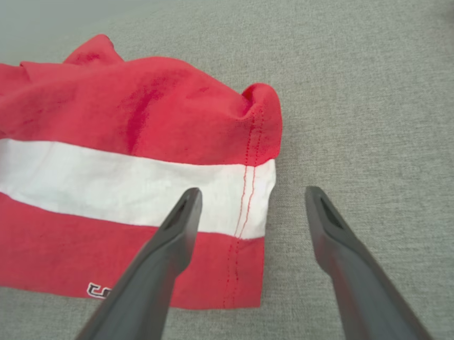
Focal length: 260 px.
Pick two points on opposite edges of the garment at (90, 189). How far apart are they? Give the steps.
Actual size ≈ 17.7 cm
Opposite edges: (85, 296), (98, 35)
Size in pixels = √((98 − 85)² + (296 − 35)²) = 261 px
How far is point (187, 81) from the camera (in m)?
0.142
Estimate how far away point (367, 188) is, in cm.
14.6
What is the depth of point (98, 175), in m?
0.137
